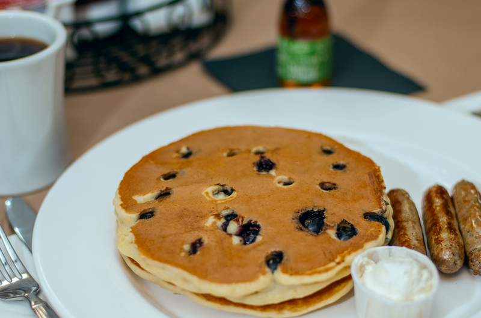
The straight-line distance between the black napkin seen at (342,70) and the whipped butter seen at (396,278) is 30.0 centimetres.
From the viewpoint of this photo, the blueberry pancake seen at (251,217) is 38.5 centimetres away.
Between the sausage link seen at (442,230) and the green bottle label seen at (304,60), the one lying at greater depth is the green bottle label.
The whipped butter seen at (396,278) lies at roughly 34.5 centimetres from the camera.
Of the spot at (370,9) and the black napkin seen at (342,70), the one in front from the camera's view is the black napkin seen at (342,70).
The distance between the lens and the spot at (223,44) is 67.7 centimetres.
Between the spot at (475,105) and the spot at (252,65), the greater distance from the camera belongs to the spot at (252,65).
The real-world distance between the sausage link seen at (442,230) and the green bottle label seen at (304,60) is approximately 21.7 centimetres.
